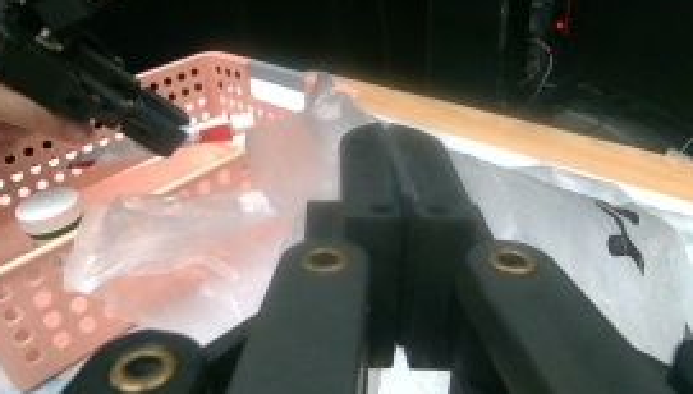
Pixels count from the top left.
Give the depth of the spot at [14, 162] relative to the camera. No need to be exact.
44 cm
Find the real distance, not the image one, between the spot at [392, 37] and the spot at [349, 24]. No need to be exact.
14 cm
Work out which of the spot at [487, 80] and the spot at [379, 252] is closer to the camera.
The spot at [379, 252]
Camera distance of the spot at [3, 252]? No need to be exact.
42 cm
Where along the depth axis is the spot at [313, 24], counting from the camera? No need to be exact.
146 cm
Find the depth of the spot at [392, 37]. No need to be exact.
154 cm
